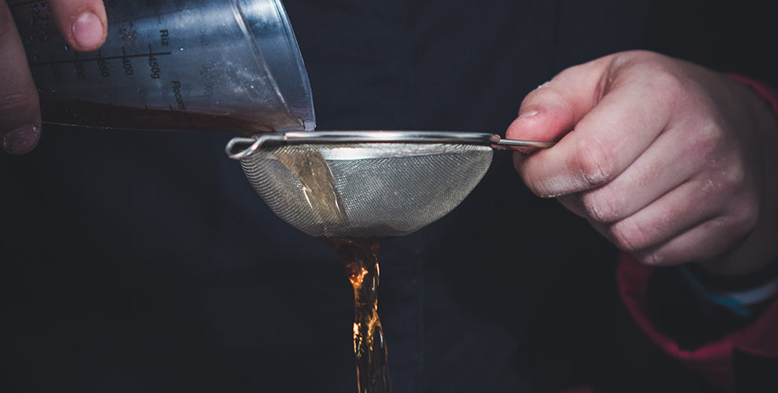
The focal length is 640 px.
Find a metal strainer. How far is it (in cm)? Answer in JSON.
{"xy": [365, 176], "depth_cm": 29.1}
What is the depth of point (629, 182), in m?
0.293
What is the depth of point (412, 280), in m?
0.410
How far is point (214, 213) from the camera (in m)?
0.400
